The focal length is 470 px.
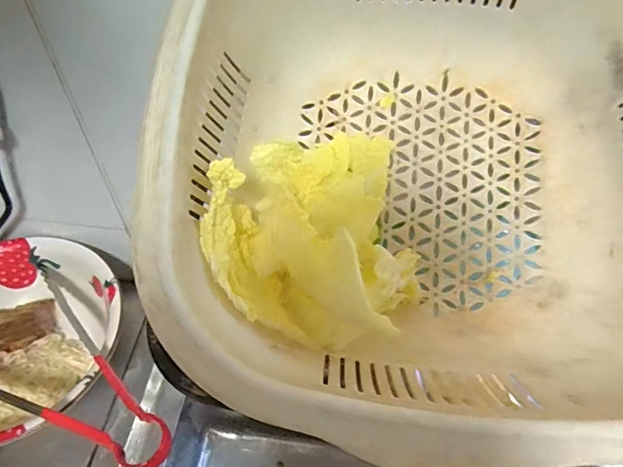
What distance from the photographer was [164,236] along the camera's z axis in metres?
0.191

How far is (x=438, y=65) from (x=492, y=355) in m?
0.181

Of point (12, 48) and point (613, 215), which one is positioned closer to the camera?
point (613, 215)

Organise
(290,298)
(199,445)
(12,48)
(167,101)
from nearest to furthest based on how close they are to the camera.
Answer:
(167,101) → (290,298) → (12,48) → (199,445)

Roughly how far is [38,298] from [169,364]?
1.624 ft

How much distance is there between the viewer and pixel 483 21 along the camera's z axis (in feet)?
0.927

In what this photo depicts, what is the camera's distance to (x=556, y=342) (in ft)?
0.799

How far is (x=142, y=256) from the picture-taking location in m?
0.186

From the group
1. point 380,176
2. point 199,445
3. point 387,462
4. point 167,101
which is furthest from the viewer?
point 199,445

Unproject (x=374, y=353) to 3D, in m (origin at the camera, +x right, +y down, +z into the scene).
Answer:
(0.032, 0.062, 0.242)

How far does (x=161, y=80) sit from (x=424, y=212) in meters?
0.171

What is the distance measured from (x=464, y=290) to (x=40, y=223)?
49.8 cm

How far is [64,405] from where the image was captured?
0.449 meters

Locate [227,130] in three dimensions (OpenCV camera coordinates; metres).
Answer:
(-0.047, -0.058, 0.263)

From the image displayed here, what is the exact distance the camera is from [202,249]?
22.0 centimetres

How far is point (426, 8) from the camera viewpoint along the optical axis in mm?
281

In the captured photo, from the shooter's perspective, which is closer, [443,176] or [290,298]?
[290,298]

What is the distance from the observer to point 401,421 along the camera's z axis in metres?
0.171

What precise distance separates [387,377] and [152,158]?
149mm

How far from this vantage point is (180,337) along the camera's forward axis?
0.180 meters

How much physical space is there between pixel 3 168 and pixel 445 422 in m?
0.469

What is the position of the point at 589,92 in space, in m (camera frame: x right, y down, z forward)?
(0.161, -0.082, 0.272)

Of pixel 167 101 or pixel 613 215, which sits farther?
pixel 613 215
